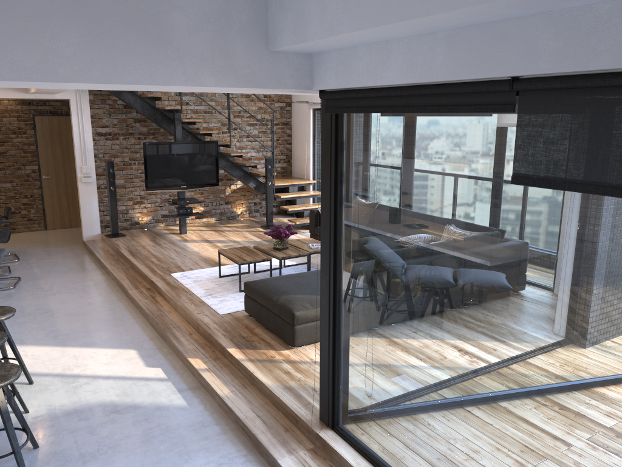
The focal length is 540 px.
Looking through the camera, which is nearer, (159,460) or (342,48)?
(342,48)

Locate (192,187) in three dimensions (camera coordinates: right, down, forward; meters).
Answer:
(-1.90, -0.87, 8.68)

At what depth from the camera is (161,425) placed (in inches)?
149

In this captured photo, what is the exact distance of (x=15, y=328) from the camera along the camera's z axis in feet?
18.0

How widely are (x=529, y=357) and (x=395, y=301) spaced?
796 millimetres

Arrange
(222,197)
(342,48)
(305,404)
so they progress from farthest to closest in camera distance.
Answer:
(222,197)
(305,404)
(342,48)

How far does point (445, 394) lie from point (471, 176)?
40.3 inches

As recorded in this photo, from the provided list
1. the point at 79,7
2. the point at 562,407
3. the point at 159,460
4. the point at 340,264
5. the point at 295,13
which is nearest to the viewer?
the point at 562,407

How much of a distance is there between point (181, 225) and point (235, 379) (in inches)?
199

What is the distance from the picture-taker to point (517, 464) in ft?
7.19

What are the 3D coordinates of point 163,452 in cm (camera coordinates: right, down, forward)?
(-96, 136, 348)

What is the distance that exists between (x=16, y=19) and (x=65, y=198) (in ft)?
28.9

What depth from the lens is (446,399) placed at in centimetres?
251

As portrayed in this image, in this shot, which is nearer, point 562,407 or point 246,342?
point 562,407

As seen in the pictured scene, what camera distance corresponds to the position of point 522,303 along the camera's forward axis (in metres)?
2.08

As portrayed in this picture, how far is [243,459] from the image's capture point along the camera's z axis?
11.2 feet

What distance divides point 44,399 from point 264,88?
3.02 m

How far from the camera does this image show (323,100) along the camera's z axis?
3016 mm

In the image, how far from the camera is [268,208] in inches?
367

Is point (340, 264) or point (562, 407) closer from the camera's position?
point (562, 407)

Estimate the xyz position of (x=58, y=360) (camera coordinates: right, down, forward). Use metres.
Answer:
(-2.24, 1.05, 4.77)

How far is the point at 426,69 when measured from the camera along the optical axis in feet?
7.02

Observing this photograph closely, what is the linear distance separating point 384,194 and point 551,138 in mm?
1035
